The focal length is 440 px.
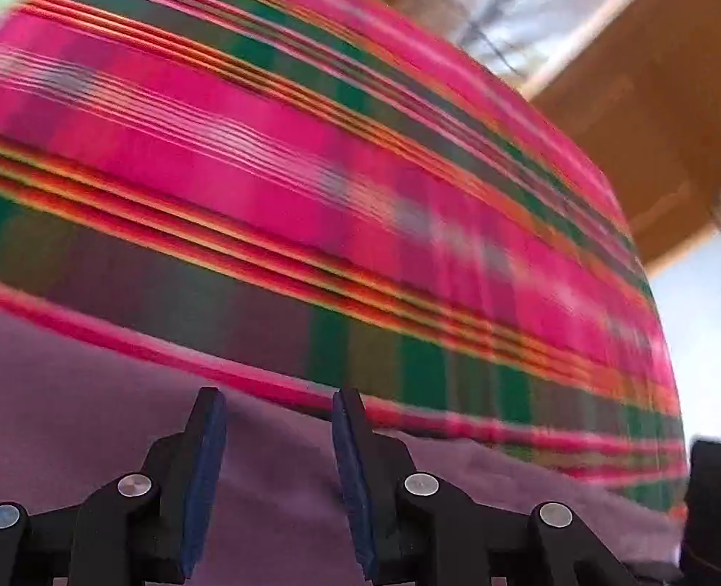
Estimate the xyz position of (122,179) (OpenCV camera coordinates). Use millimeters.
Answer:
(-103, -51, 171)

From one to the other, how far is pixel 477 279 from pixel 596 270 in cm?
23.0

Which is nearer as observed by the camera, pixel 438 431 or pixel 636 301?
pixel 438 431

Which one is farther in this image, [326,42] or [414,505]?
[326,42]

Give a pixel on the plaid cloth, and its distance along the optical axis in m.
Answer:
[285,192], 0.221 m

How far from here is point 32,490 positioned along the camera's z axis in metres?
0.093

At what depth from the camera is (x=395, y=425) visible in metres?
0.198

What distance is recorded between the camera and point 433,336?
0.237 meters

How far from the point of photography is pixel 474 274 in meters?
0.284

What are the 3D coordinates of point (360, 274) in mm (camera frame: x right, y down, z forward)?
(0, -9, 225)

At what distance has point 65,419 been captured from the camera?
10.7 centimetres

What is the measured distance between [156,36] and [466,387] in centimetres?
27.7

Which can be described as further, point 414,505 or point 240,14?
point 240,14

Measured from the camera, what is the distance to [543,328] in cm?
31.0

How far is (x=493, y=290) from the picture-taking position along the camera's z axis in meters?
0.289

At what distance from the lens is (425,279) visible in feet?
0.830

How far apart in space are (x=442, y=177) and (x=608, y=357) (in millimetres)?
224

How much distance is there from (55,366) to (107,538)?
7.4 cm
